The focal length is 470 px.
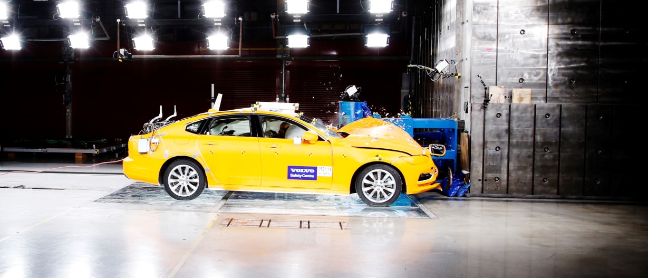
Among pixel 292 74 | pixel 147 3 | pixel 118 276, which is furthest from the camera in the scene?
pixel 292 74

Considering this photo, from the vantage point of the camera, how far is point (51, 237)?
529 centimetres

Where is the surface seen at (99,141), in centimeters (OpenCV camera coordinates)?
(-702, 7, 1472)

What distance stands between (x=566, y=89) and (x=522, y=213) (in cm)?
264

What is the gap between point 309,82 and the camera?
1567 cm

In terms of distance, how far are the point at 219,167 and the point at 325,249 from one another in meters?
2.66

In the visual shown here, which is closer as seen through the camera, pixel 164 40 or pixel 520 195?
pixel 520 195

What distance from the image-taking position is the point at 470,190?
327 inches

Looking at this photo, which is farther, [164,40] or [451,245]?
[164,40]

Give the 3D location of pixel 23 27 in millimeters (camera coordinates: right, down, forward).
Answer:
(-9841, -3649, 15422)

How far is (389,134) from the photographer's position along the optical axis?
7.46m

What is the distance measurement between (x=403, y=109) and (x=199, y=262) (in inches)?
453

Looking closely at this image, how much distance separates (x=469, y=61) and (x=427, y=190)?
2577mm

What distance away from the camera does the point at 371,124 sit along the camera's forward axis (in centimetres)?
802

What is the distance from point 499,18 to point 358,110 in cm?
304

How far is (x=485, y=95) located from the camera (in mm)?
8039

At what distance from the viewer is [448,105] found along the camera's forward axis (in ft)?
30.5

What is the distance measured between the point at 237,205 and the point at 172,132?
1493 millimetres

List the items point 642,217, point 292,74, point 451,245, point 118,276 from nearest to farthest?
point 118,276, point 451,245, point 642,217, point 292,74

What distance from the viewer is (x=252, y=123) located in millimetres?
7117

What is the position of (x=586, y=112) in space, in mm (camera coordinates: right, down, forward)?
(4551, -457, 8148)

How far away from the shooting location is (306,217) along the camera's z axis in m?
6.48

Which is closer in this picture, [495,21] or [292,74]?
[495,21]
